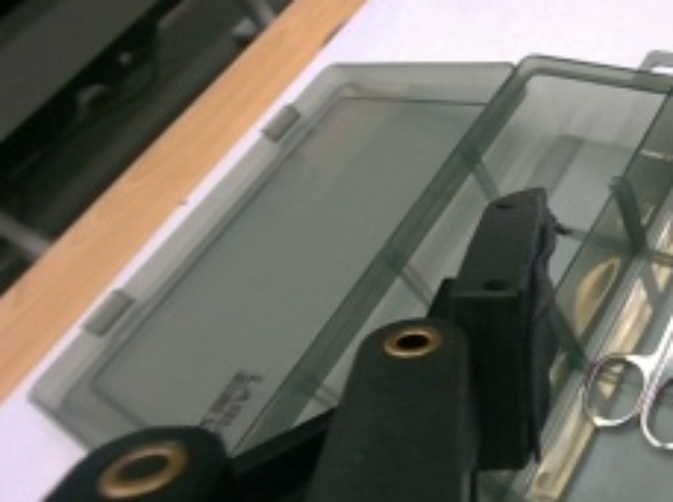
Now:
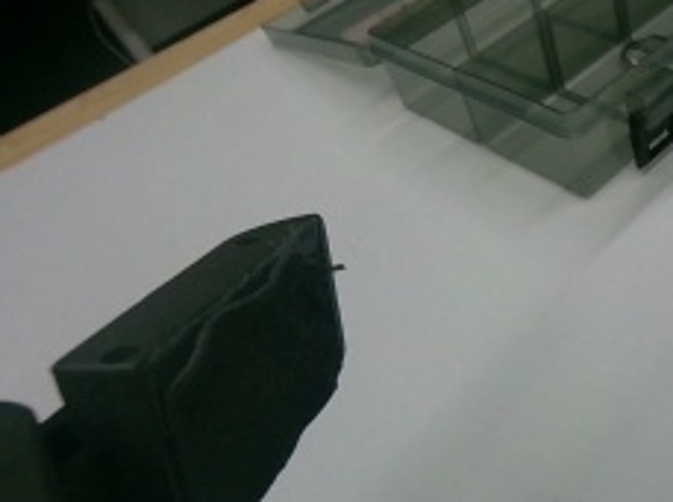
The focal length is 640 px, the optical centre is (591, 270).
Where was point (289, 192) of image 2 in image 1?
out of view
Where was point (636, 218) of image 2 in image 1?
out of view
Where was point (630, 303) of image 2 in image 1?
out of view
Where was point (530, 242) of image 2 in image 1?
out of view
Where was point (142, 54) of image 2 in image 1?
out of view
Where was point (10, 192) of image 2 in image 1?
out of view
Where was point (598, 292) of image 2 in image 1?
out of view
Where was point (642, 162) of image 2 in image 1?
out of view
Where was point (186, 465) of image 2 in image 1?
on the gripper
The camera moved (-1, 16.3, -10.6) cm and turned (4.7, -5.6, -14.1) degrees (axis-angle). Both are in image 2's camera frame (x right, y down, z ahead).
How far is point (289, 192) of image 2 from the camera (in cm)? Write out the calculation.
Match in image 1: out of view, so can't triangulate
Depth ≈ 28.3 cm
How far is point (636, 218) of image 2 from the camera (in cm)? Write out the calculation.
Match in image 1: out of view, so can't triangulate
Depth ≈ 23.5 cm
